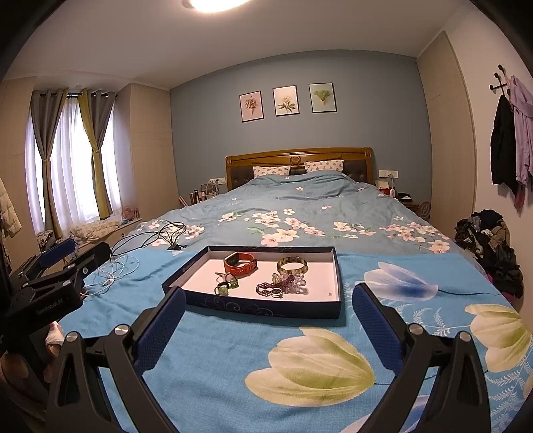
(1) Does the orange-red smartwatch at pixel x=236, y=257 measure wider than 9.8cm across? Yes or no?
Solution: No.
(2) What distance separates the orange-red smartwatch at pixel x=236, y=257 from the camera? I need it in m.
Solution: 0.445m.
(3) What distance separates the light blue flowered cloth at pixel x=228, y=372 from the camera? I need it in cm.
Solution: 19.0cm.
